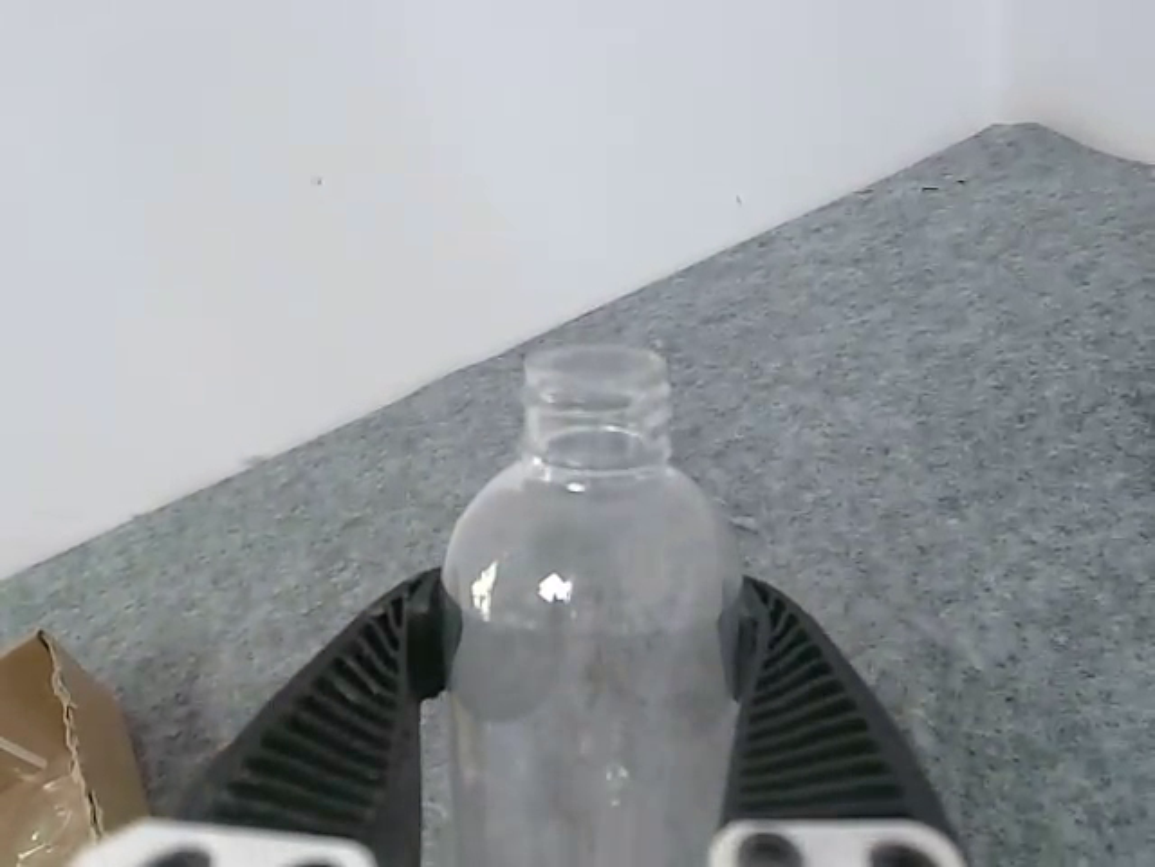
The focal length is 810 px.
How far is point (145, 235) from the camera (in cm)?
40.5
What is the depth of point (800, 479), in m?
0.34
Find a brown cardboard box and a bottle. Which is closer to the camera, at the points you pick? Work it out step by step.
Brown cardboard box: pixel (49, 727), depth ≈ 32.4 cm
Bottle: pixel (591, 577), depth ≈ 11.8 cm
Comparison: 11.8 < 32.4
Closer: bottle
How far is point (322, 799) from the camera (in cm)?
8.2
